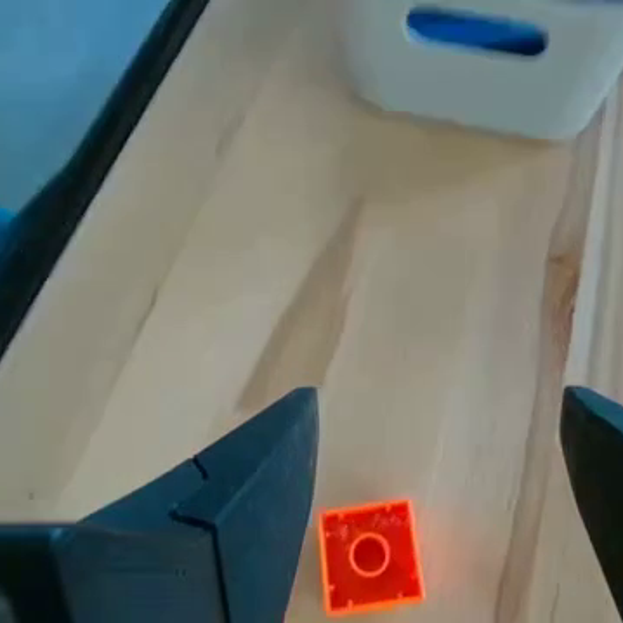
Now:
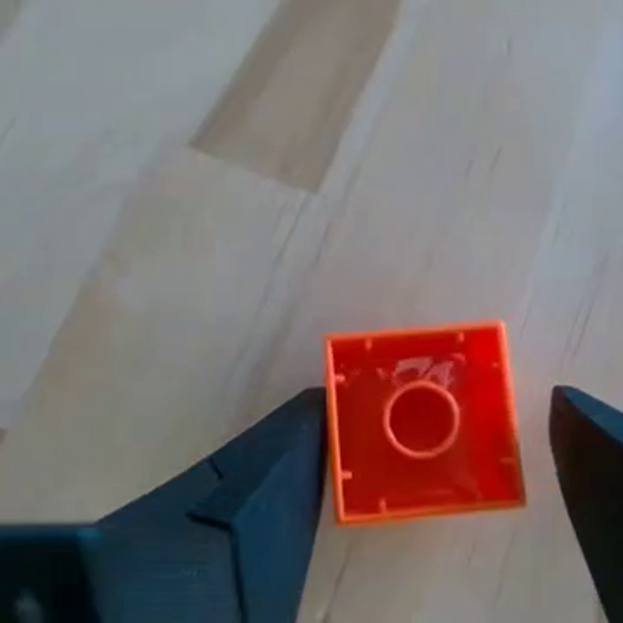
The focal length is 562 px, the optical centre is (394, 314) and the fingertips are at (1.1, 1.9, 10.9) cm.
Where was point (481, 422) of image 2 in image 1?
[400, 555]
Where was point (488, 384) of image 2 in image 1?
[403, 534]
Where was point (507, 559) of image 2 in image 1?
out of view
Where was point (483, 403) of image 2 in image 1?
[401, 545]
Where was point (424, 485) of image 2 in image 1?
[371, 591]
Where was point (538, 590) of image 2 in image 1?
out of view
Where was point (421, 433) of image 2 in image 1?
[369, 562]
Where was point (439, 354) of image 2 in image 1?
[377, 519]
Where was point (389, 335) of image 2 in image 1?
[352, 510]
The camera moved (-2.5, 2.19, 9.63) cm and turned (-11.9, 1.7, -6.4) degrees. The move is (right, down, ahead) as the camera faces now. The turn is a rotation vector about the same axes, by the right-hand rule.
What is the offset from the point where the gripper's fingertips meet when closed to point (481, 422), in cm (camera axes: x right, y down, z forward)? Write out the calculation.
Same point in image 1: (400, 555)
Lens distortion: small
Corrected for the turn = (400, 555) rotated by (11.9, -1.7, 6.4) degrees = (364, 425)
Parallax in x = 364 − 481 = -117 px
Pixels from centre = 364 − 394 = -30 px
Depth = (focal length × move right − pixels from centre × move ahead) / parallax = (562 × (-2.5) − (-30) × 9.63) / (-117) = (-1405 − (-288.9)) / (-117) = -1116.1 / (-117) = 9.5 cm
Right of the camera = (x − centre x) × depth / focal length = (481 − 394) × 9.5 / 562 = 1.5 cm
Down from the camera = (y − centre y) × depth / focal length = (422 − 314) × 9.5 / 562 = 1.8 cm
Offset = (right, down, depth) − fingertips = (1.5, 1.8, 9.5) − (1.1, 1.9, 10.9) = (0.4, -0.1, -1.4) cm
Would the fingertips close on that exact spot? yes
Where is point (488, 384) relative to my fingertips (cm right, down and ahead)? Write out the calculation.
Same point in image 1: (403, 534)
Lens distortion: small
Corrected for the turn = (403, 534) rotated by (11.9, -1.7, 6.4) degrees = (369, 407)
Parallax in x = 369 − 488 = -119 px
Pixels from centre = 369 − 394 = -25 px
Depth = (focal length × move right − pixels from centre × move ahead) / parallax = (562 × (-2.5) − (-25) × 9.63) / (-119) = (-1405 − (-240.75)) / (-119) = -1164.25 / (-119) = 9.8 cm
Right of the camera = (x − centre x) × depth / focal length = (488 − 394) × 9.8 / 562 = 1.6 cm
Down from the camera = (y − centre y) × depth / focal length = (384 − 314) × 9.8 / 562 = 1.2 cm
Offset = (right, down, depth) − fingertips = (1.6, 1.2, 9.8) − (1.1, 1.9, 10.9) = (0.5, -0.7, -1.1) cm
Would the fingertips close on that exact spot? maybe
